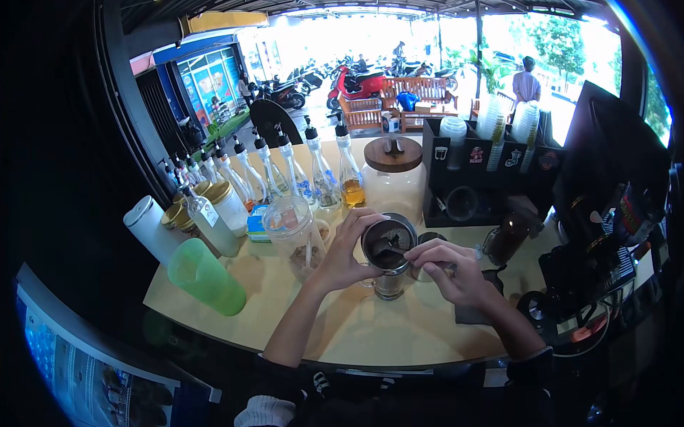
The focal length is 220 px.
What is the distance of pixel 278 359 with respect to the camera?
289mm

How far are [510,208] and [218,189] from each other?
783mm

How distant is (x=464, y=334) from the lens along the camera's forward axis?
0.347 meters

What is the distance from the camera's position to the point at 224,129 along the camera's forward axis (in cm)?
465.2

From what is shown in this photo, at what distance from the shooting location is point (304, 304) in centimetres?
30.6

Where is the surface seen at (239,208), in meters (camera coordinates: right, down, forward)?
(-0.294, -0.017, 0.587)

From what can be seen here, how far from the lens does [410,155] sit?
0.419 meters

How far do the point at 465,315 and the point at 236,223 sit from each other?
62.5cm

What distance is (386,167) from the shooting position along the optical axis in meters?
0.419

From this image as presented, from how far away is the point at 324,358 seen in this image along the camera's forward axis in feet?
1.191

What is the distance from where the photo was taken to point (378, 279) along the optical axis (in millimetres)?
397

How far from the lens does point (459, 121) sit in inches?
16.11

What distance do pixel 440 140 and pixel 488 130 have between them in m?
0.130

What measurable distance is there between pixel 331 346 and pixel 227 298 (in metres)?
0.256

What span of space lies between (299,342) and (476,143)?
1.680 feet

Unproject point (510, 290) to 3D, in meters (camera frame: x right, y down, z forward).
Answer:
(0.390, 0.177, 0.377)

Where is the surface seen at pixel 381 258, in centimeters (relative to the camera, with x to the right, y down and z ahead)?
(6.4, 7.4, 35.3)

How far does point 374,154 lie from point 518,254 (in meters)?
0.449
